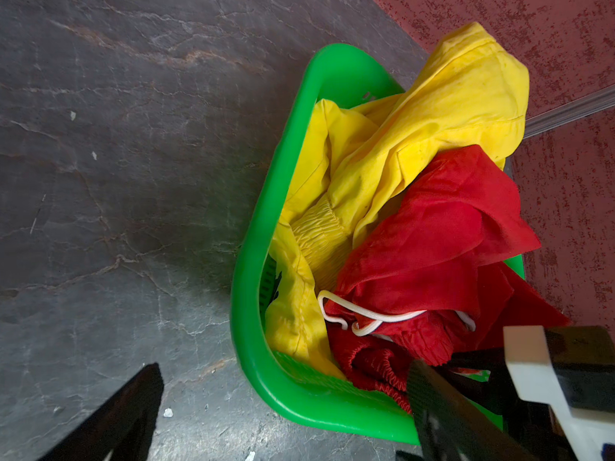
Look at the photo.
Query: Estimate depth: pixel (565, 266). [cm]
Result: 67.8 cm
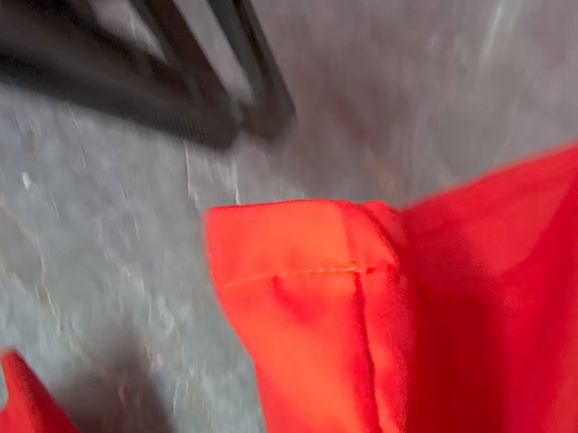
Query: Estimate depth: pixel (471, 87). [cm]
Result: 29.7 cm
